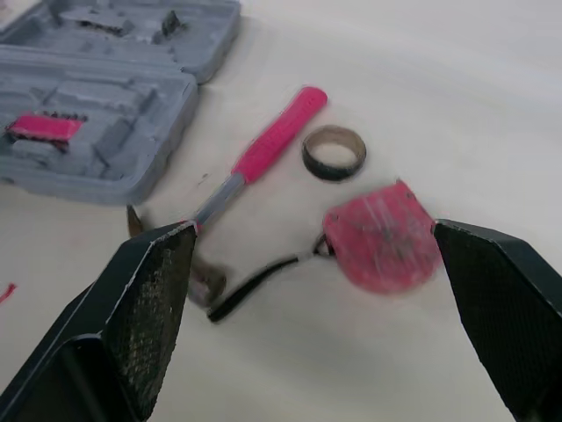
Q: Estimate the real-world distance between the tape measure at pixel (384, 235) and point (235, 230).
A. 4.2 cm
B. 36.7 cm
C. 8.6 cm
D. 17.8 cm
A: C
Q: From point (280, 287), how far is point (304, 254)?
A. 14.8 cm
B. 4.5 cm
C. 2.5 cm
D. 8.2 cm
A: C
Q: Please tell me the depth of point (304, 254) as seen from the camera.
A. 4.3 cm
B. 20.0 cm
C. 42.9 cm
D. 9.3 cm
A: B
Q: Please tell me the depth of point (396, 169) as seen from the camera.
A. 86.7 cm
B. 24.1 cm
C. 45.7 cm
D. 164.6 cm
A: B
